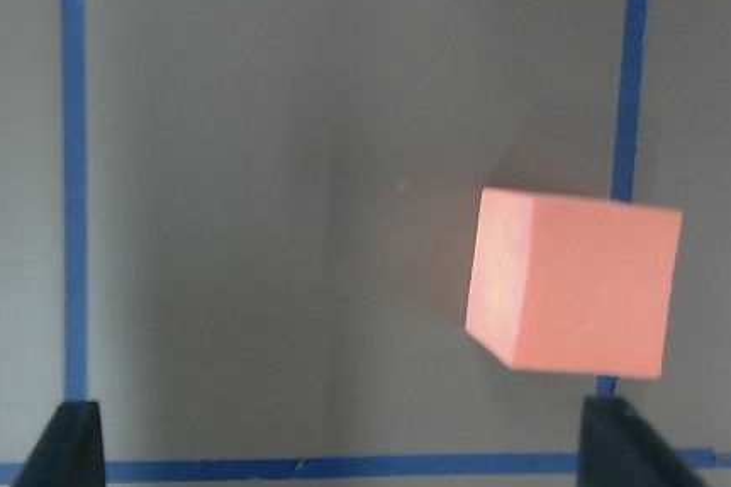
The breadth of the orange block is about 7.8 centimetres.
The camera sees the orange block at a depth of 28.8 centimetres.
